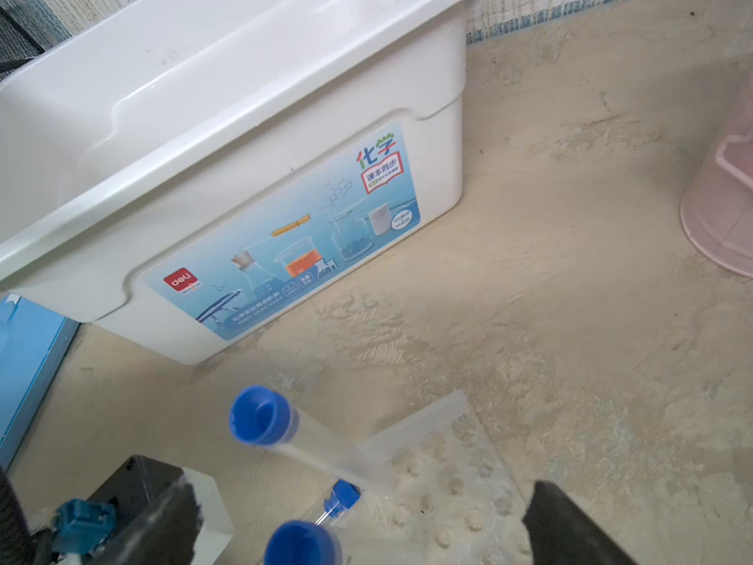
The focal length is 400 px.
pointing at the white plastic storage box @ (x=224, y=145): required horizontal and vertical move
A) 2.6 inches to the right; 2.1 inches up B) 2.6 inches to the left; 2.1 inches down C) 2.6 inches to the right; 2.1 inches down D) 2.6 inches to the left; 2.1 inches up
D) 2.6 inches to the left; 2.1 inches up
Tool tip moves 11 inches along its heading. Still short of the white plastic storage box afterwards?
A) Yes B) No
B) No
